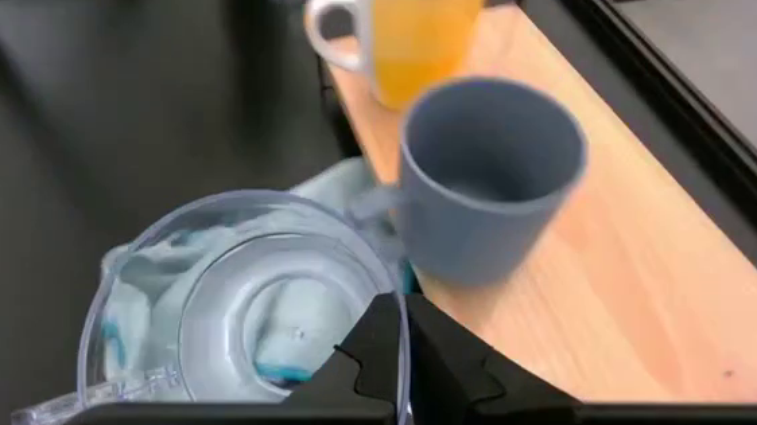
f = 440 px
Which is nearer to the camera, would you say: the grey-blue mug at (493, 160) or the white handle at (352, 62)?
grey-blue mug
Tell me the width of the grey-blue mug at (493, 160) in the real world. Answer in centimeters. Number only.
7.9
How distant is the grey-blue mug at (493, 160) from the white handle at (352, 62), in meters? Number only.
0.133
